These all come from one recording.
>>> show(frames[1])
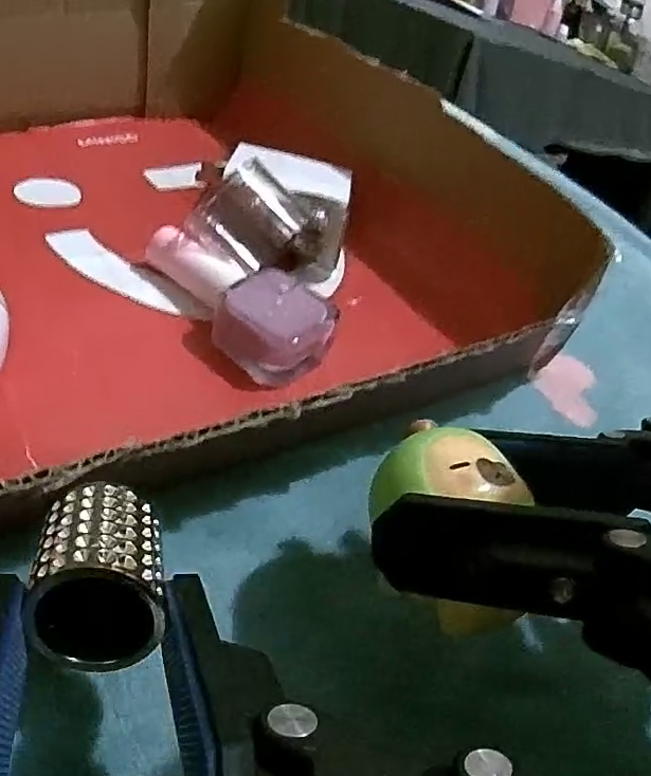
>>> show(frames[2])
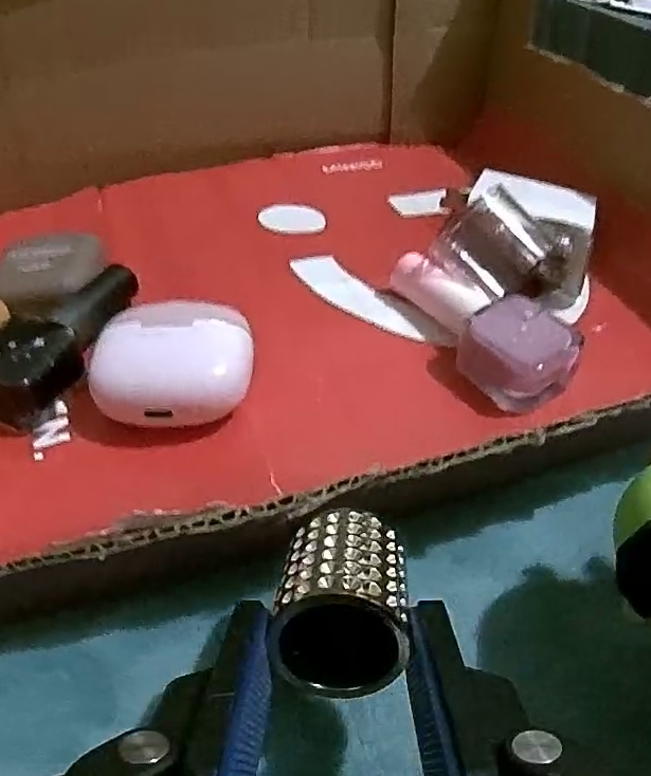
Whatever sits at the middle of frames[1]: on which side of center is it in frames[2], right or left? Right
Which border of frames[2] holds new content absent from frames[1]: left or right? Left
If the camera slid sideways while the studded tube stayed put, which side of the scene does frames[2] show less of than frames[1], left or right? Right
